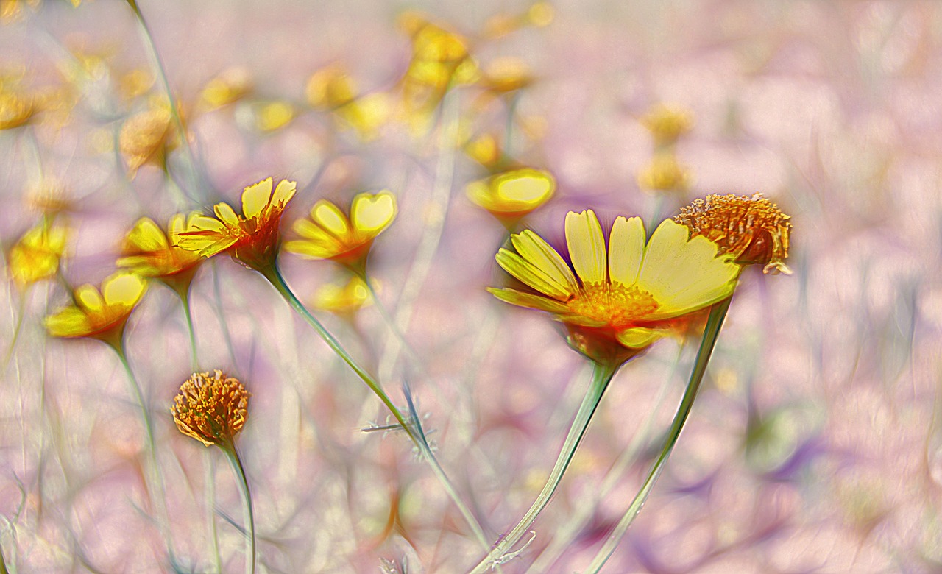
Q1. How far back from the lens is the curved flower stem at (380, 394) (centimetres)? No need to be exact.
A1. It's roughly 15 cm from the lens.

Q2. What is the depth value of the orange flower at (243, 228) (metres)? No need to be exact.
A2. Around 0.15 m.

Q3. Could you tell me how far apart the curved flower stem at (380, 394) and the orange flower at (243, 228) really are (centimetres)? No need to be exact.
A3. That's roughly 4 cm.

